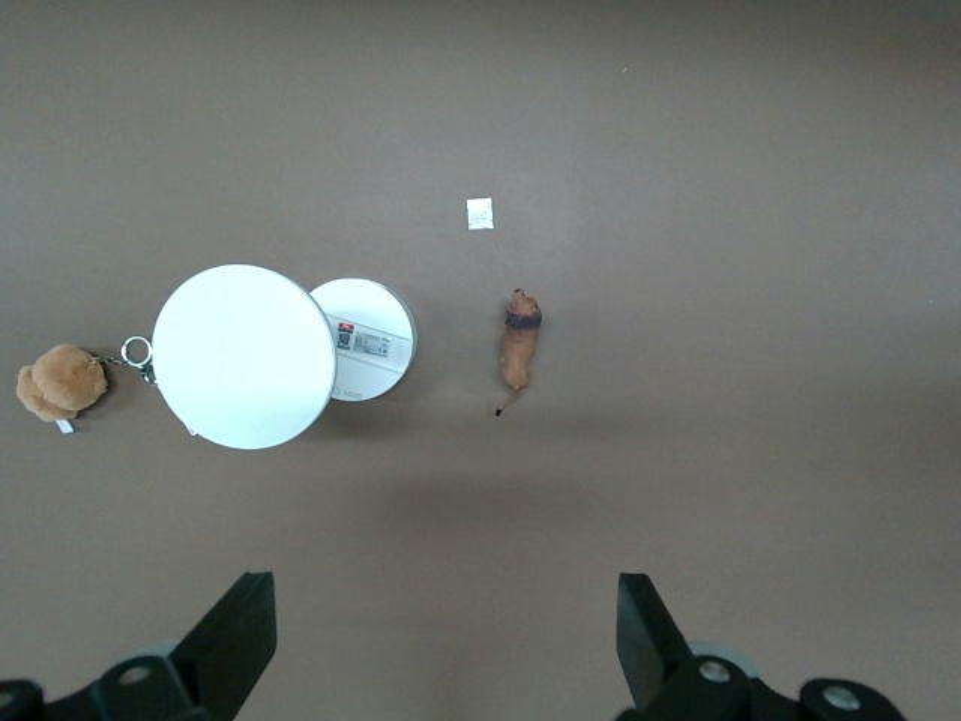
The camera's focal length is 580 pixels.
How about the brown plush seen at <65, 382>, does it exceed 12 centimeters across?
no
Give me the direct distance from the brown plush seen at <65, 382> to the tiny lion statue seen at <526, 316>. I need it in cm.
44.5
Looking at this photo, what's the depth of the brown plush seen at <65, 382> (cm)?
55.3
